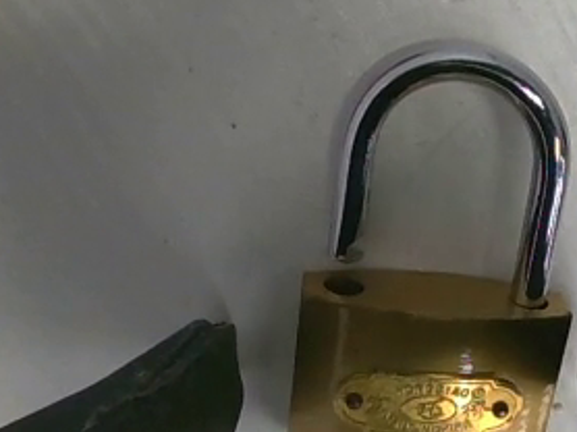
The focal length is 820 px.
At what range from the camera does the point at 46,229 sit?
148mm

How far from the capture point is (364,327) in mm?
137

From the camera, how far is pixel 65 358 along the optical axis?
15.8 centimetres

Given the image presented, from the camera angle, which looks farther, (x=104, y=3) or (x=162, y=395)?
(x=104, y=3)

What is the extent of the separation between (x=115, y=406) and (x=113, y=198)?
51mm

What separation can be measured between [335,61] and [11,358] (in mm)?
82

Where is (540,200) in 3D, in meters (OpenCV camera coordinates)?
(0.044, -0.003, 0.139)

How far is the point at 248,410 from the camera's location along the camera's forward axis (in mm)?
161

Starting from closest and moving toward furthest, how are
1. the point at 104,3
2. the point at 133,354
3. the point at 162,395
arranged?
1. the point at 162,395
2. the point at 104,3
3. the point at 133,354

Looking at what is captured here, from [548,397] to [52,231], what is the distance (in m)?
0.094

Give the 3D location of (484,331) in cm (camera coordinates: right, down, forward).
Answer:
(3.4, 2.0, 13.6)

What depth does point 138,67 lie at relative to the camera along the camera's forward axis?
0.137m

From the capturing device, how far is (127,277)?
15.1 centimetres

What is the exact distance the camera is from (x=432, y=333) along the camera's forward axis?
0.136m

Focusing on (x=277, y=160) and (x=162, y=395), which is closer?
(x=162, y=395)

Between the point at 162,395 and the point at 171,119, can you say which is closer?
the point at 162,395

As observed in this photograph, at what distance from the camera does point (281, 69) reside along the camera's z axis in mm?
136

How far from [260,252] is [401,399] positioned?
0.036 m

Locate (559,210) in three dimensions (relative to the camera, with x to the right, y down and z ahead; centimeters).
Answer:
(4.8, -0.1, 14.0)

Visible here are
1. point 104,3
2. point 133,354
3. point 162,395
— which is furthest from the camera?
point 133,354

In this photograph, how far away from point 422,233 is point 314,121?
0.092ft

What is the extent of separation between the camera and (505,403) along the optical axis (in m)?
0.141
